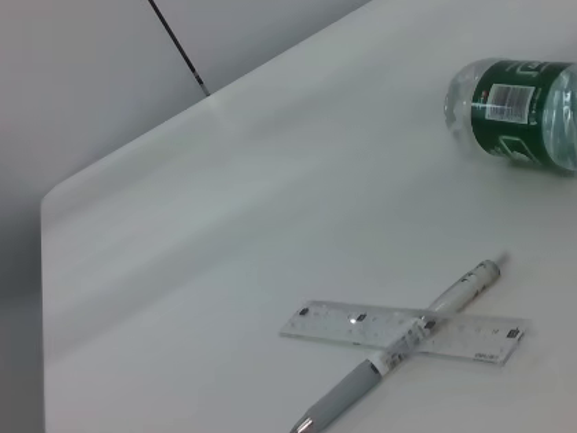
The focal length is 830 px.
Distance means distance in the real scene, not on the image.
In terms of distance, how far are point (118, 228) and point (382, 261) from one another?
0.960 feet

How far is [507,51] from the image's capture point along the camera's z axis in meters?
0.636

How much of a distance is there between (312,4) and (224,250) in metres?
0.401

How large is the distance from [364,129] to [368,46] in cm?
16.9

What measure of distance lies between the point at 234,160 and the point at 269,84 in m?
0.138

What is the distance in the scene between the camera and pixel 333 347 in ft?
1.472

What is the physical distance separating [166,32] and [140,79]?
0.185 feet

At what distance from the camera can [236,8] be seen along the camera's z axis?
878 millimetres

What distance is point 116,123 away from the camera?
886 millimetres

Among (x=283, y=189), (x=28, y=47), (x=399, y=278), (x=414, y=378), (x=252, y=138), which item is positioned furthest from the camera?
(x=28, y=47)

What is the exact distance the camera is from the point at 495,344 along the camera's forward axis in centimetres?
39.3

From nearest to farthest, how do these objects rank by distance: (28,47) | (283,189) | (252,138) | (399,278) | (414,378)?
(414,378) < (399,278) < (283,189) < (252,138) < (28,47)

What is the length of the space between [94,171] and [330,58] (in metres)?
0.264

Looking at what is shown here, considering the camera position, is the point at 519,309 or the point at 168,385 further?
the point at 168,385

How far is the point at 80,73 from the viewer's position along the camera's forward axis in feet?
2.816

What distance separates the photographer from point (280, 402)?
433 mm

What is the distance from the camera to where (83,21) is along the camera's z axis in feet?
2.764

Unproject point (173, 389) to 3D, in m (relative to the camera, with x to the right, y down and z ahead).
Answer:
(-0.065, 0.099, 0.485)

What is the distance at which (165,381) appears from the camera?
1.628ft

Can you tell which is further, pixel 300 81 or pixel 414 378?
pixel 300 81

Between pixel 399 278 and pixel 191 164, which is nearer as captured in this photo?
pixel 399 278

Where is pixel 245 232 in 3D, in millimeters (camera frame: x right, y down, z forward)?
(-31, 12, 599)

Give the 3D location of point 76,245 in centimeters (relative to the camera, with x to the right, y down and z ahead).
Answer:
(-18.0, 2.4, 72.0)
